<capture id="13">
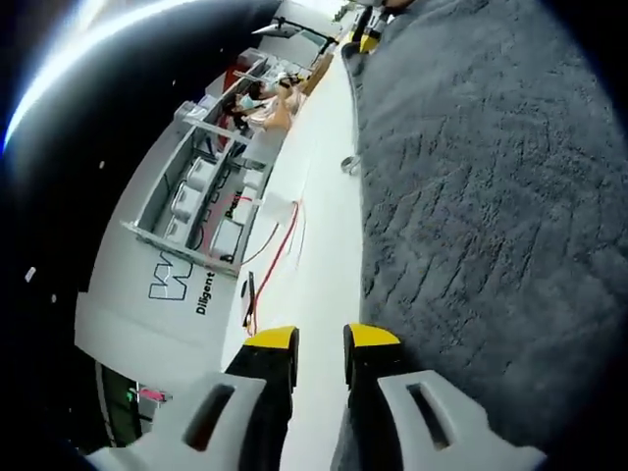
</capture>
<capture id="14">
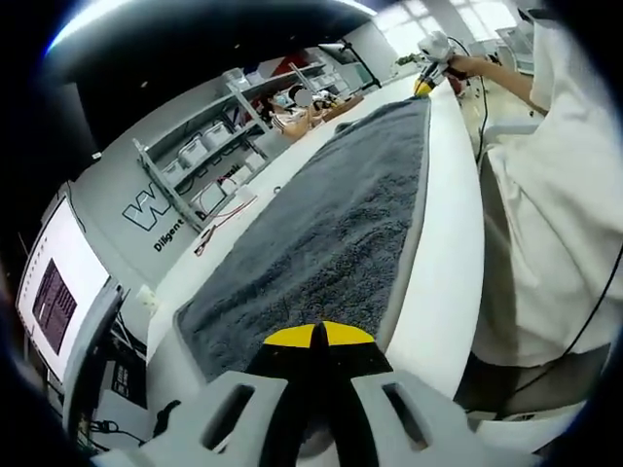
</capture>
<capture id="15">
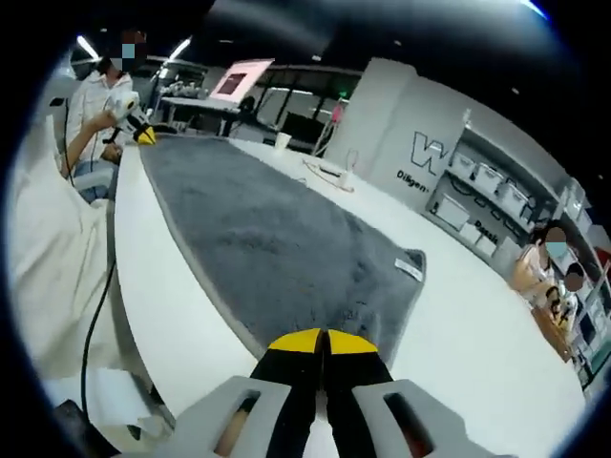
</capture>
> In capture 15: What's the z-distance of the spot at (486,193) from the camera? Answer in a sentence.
The spot at (486,193) is at a depth of 1471 millimeters.
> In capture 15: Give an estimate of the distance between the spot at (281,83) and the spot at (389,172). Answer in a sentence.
From the spot at (281,83) to the spot at (389,172) it is 3682 millimeters.
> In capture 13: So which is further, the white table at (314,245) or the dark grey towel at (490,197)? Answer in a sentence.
Measured from the camera, the farther of the white table at (314,245) and the dark grey towel at (490,197) is the white table.
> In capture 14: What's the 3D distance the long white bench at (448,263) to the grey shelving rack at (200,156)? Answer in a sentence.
The grey shelving rack at (200,156) lies at a distance from the long white bench at (448,263) of about 2449 millimeters.
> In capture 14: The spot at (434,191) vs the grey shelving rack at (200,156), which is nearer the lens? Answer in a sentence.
Between the spot at (434,191) and the grey shelving rack at (200,156), the lens is nearest to the spot at (434,191).
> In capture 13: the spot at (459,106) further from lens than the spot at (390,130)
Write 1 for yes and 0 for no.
0
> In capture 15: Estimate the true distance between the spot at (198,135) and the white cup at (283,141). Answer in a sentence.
The distance of the spot at (198,135) from the white cup at (283,141) is about 441 millimeters.
